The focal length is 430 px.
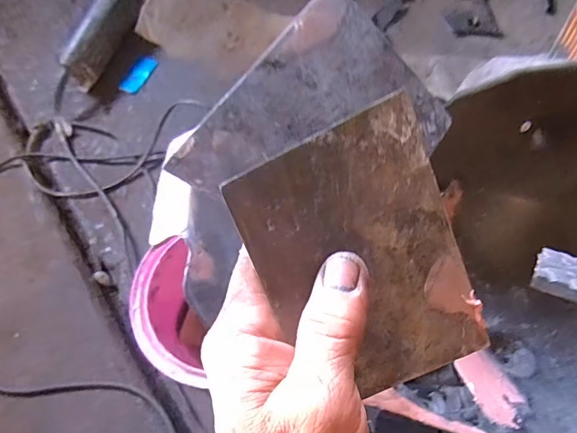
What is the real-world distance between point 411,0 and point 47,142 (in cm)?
62.0

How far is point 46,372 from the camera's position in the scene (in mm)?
594

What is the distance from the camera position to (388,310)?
0.180 meters

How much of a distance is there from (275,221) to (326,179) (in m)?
0.027

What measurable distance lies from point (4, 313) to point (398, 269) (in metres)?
0.625

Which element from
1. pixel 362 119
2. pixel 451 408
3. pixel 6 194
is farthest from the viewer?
pixel 6 194

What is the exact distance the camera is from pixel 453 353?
0.613ft

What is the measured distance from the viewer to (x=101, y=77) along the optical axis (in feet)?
2.534

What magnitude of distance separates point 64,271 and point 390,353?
593 millimetres

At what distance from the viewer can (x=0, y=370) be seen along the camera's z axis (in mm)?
595

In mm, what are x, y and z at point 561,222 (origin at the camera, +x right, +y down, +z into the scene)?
(328, 7, 479)

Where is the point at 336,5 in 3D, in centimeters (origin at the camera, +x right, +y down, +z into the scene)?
(2.5, -9.8, 22.1)

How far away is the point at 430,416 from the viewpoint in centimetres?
28.3

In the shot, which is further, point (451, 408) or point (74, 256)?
point (74, 256)

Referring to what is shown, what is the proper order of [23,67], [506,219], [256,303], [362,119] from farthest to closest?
[23,67] → [506,219] → [362,119] → [256,303]

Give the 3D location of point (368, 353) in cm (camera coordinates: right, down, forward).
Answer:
(3.5, 5.8, 17.6)

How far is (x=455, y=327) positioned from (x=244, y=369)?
10.0cm

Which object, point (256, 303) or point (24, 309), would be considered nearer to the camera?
point (256, 303)

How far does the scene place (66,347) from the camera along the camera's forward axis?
24.15 inches

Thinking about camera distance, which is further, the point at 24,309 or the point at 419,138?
the point at 24,309

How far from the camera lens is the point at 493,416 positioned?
32.6 centimetres

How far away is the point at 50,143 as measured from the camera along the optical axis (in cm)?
74.2

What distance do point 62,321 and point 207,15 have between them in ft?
1.480
